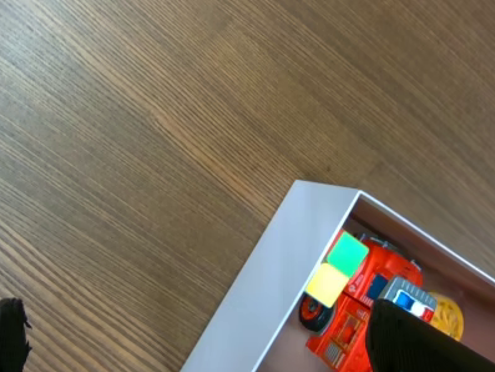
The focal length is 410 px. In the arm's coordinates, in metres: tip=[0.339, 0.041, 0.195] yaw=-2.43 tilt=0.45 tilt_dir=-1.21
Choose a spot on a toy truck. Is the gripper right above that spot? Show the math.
Toy truck: pixel (388, 274)
Where the gripper would land: (150, 211)
Gap right in the image ≈ 0.170 m
Gap up in the image ≈ -0.042 m
Image right, in the arm's axes = (cos(yaw), sin(yaw)) = (cos(-2.43), sin(-2.43)) = (-0.757, -0.653)
Image up, in the arm's axes = (-sin(yaw), cos(yaw)) = (0.653, -0.757)
Move = gap right × image right + gap up × image up = 0.170 × (-0.757, -0.653) + (-0.042) × (0.653, -0.757) = (-0.156, -0.079) m
Goal = tip + move = (0.339, 0.041) + (-0.156, -0.079) = (0.183, -0.038) m
Length of the move = √((-0.156)² + (-0.079)²) = 0.175 m
Lined up (within 0.02 m)? 0.175 ≥ 0.02, so no
